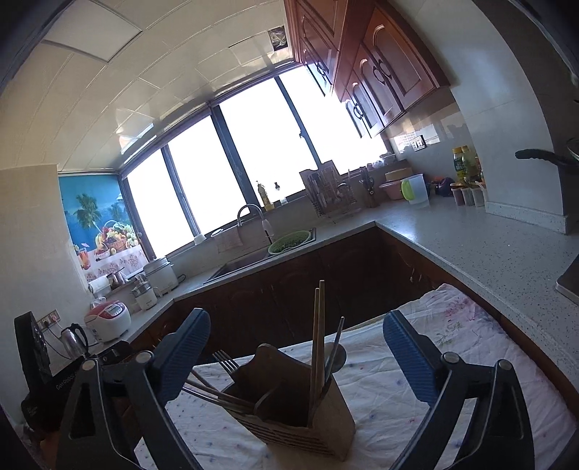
Tell me whether the fork located at (226, 362) is closer to the camera than pixel (448, 259).
Yes
Depth to pixel (317, 182), please.
About 1.482 m
distance camera pixel (190, 179)
About 1.957 m
how far away is the utensil holder located at (325, 426) from the camera in this shot
About 0.179 m
So which is further, pixel (459, 372) or the metal spoon located at (338, 357)?
The metal spoon located at (338, 357)
distance camera pixel (115, 246)
About 1.664 m
please estimate depth for pixel (231, 118)
About 1.777 m
is pixel (280, 211) closer than 3 m to the camera
Yes
